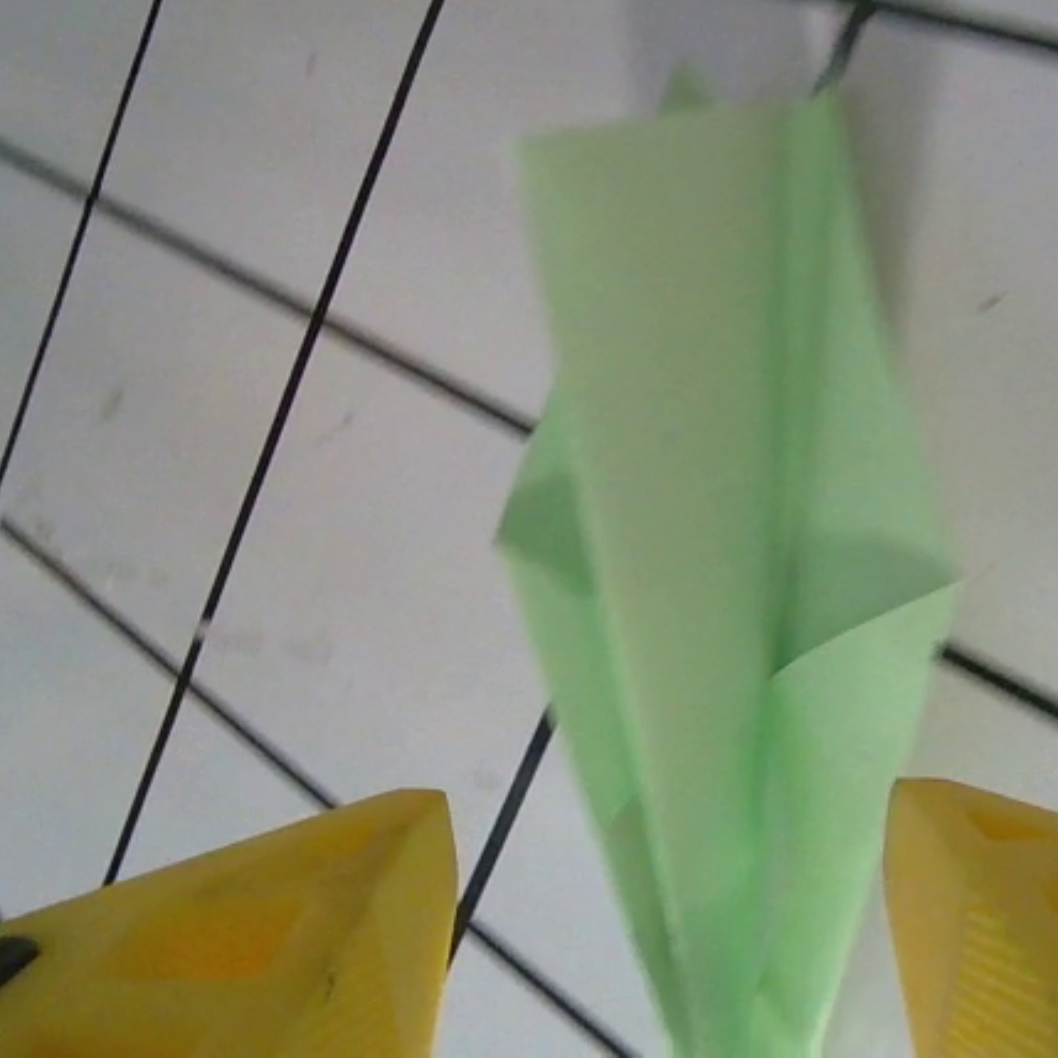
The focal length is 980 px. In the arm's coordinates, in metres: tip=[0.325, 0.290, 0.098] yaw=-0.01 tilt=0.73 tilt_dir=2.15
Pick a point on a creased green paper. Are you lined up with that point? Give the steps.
Creased green paper: at (723, 551)
Where the gripper would land if lowered straight down: (864, 733)
Gap right in the image ≈ -0.017 m
Gap up in the image ≈ 0.030 m
Image right, in the arm's axes = (cos(yaw), sin(yaw)) = (cos(-0.01), sin(-0.01)) = (1.000, -0.010)
Image up, in the arm's axes = (-sin(yaw), cos(yaw)) = (0.010, 1.000)
Move = gap right * image right + gap up * image up = -0.017 * (1.000, -0.010) + 0.030 * (0.010, 1.000) = (-0.017, 0.030) m
Goal = tip + move = (0.325, 0.290) + (-0.017, 0.030) = (0.308, 0.320) m
Distance to move = sqrt((-0.017)^2 + 0.030^2) = 0.034 m
Lined up (within 0.02 m)? 0.034 >= 0.02, so no
